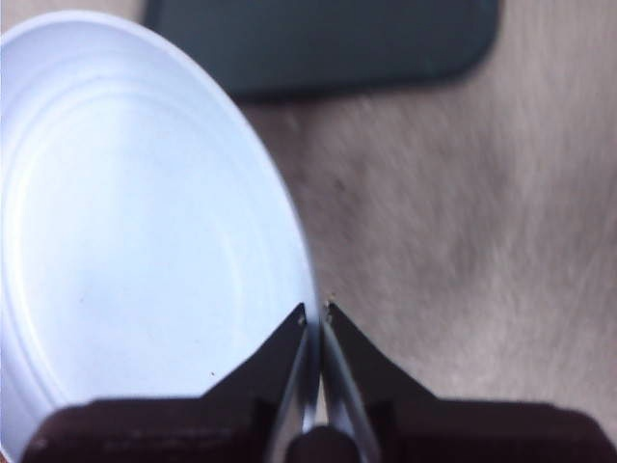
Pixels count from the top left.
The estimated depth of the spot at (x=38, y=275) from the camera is 7.8 in.
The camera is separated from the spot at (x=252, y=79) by 11.3 in.
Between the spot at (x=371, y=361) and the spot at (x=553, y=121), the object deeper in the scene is the spot at (x=553, y=121).
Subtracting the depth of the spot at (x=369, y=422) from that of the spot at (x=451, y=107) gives 6.3 in.
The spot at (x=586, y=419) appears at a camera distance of 2.2 in.
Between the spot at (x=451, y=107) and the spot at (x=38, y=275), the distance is 8.6 in.
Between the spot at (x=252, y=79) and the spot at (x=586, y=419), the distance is 10.7 in.
